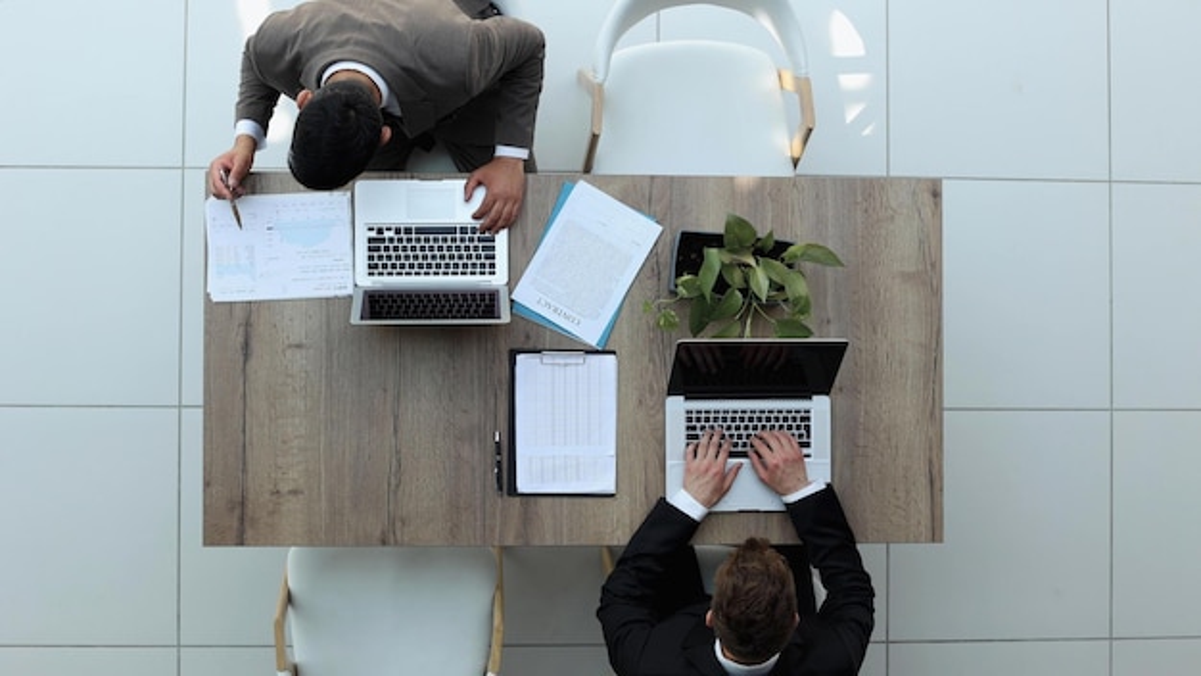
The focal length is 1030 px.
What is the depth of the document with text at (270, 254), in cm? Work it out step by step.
Edge pixels: (206, 246), (352, 246)
Physical size across the view: about 30.8 cm
Size in the image = 352 - 206 = 146 px
Distance = focal length * physical size / size in the image = 1030 * 30.8 / 146 = 217.3 cm
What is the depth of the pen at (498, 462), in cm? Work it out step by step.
Edge pixels: (498, 431), (499, 494)
Physical size across the view: about 13.2 cm
Size in the image = sqrt((499 - 498)^2 + (494 - 431)^2) = 63 px
Distance = focal length * physical size / size in the image = 1030 * 13.2 / 63 = 215.8 cm
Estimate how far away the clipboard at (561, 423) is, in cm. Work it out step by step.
Edge pixels: (561, 350), (561, 496)
Physical size across the view: about 30.8 cm
Size in the image = 496 - 350 = 146 px
Distance = focal length * physical size / size in the image = 1030 * 30.8 / 146 = 217.3 cm
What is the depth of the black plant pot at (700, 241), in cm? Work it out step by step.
Edge pixels: (677, 235), (793, 244)
Physical size across the view: about 24.8 cm
Size in the image = sqrt((793 - 677)^2 + (244 - 235)^2) = 116 px
Distance = focal length * physical size / size in the image = 1030 * 24.8 / 116 = 220.2 cm
